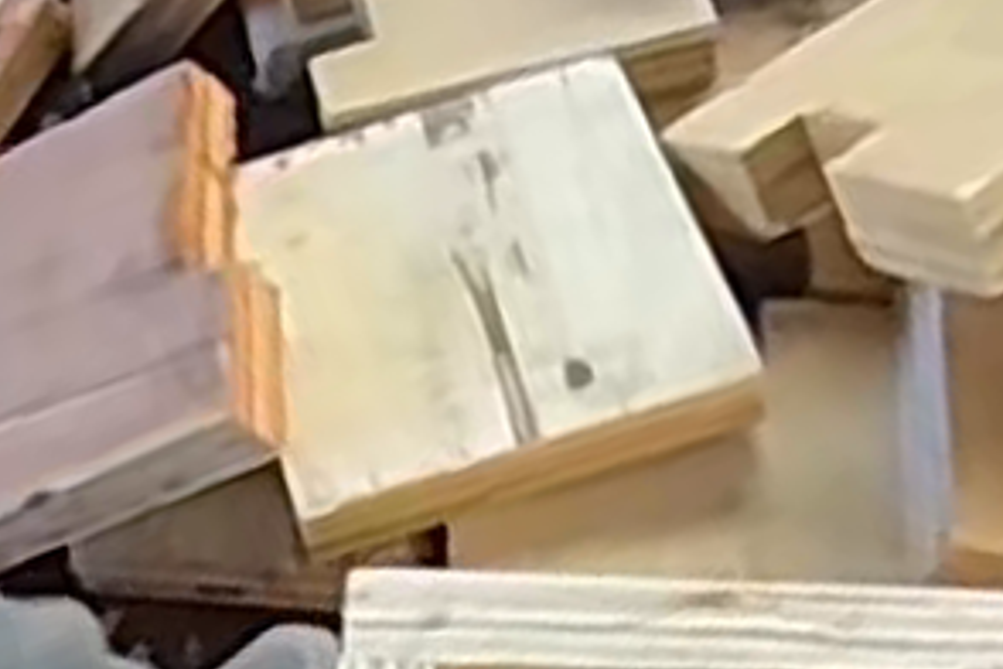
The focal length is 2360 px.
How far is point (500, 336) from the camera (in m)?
0.454
